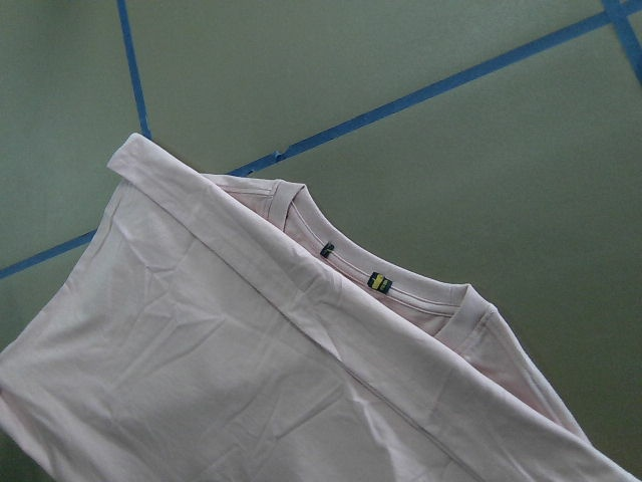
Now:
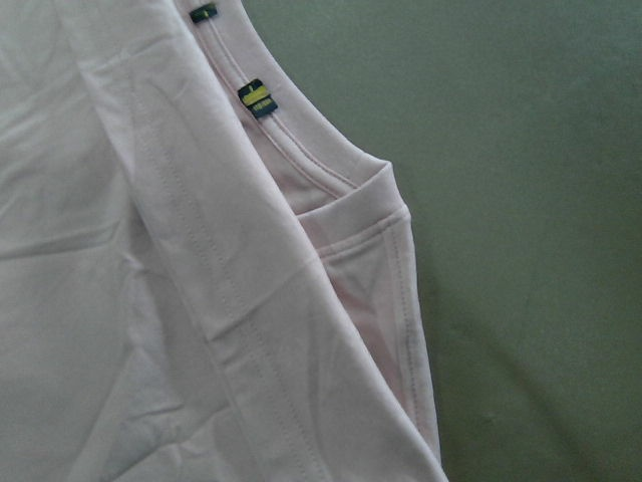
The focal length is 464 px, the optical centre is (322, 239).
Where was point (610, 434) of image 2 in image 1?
out of view
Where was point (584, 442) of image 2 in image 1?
out of view
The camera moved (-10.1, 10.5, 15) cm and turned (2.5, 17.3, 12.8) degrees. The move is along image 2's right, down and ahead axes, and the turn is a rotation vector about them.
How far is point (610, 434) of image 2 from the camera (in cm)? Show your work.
Same point in image 1: out of view, so can't triangulate
Depth by eye ≈ 17.6 cm
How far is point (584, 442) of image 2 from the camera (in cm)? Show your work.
Same point in image 1: out of view, so can't triangulate
Depth by eye ≈ 17.6 cm
